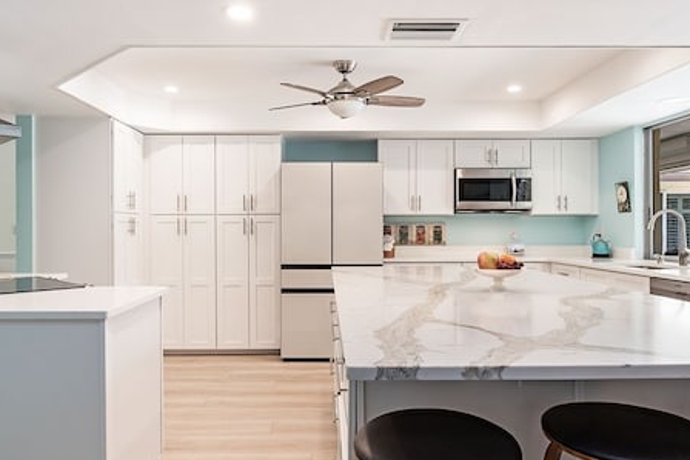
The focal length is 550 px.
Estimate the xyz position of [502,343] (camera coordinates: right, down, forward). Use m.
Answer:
(0.40, 0.29, 1.42)

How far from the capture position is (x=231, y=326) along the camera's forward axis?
506 cm

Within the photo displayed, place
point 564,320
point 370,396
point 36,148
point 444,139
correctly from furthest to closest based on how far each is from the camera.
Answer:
point 444,139 → point 36,148 → point 564,320 → point 370,396

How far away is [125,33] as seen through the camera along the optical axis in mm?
2493

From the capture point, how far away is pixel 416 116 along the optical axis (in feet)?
16.5

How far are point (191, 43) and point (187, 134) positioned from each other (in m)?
2.49

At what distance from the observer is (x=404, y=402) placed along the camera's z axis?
57.6 inches

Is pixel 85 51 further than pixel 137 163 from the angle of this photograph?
No

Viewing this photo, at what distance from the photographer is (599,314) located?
1884mm

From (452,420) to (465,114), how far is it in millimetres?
4152

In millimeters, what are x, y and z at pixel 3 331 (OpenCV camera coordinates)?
(-1190, 355, 1885)

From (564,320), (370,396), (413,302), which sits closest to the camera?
(370,396)

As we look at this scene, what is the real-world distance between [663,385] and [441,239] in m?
4.16

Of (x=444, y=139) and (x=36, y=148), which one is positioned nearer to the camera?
(x=36, y=148)

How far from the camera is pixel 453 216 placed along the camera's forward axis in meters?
5.66

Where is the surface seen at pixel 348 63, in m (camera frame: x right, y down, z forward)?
(0.02, -1.15, 3.82)

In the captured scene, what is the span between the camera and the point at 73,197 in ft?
13.8

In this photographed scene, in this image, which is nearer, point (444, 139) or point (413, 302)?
point (413, 302)

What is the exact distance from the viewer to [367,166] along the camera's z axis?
494 centimetres

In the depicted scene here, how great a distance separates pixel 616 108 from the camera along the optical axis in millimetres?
4163

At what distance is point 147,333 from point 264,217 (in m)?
2.80

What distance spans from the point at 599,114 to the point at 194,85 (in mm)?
3238

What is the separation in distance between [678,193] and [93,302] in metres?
4.56
